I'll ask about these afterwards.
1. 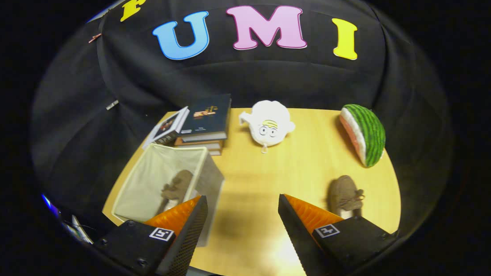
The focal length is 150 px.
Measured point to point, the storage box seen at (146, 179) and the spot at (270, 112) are 0.470 m apart.
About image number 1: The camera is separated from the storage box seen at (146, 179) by 0.339 m.
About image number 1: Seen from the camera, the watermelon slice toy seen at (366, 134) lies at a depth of 0.362 m.
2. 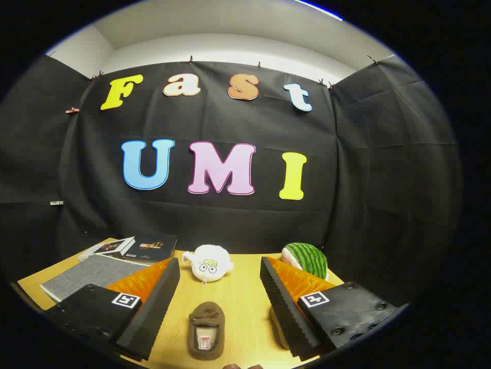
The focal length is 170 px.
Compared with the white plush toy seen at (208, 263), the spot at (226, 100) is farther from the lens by 0.372 m.
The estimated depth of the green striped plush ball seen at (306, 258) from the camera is 0.534 m.
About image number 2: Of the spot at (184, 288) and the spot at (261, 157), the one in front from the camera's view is the spot at (184, 288).
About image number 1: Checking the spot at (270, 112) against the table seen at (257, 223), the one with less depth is the table seen at (257, 223).
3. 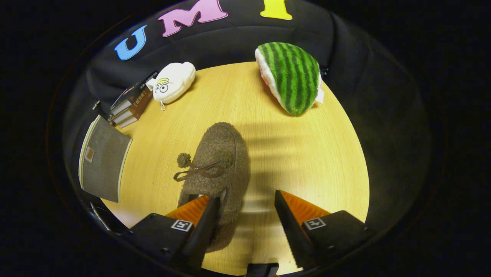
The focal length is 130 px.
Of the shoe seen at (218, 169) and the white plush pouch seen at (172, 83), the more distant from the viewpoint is the white plush pouch.
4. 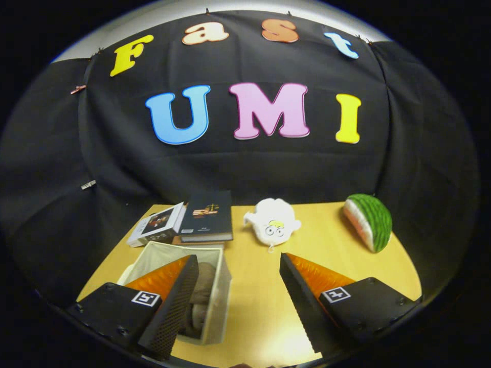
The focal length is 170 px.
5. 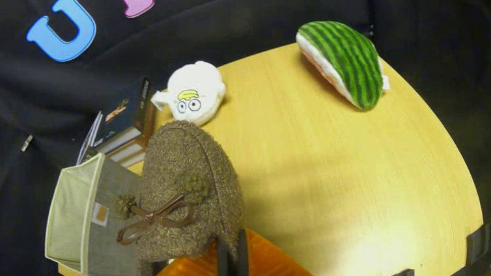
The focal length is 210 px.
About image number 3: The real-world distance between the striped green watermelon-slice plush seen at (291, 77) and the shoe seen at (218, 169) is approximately 0.247 m.
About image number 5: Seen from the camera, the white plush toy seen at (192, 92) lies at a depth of 0.500 m.
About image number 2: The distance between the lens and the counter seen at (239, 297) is 0.427 m.
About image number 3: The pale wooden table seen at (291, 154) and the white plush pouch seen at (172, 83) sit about 0.416 m from each other.
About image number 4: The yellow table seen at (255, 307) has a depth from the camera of 0.309 m.
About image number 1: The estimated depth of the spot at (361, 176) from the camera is 0.347 m.
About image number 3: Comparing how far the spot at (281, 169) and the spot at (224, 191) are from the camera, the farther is the spot at (281, 169).
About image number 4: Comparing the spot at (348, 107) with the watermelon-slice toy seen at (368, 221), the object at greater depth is the spot at (348, 107).
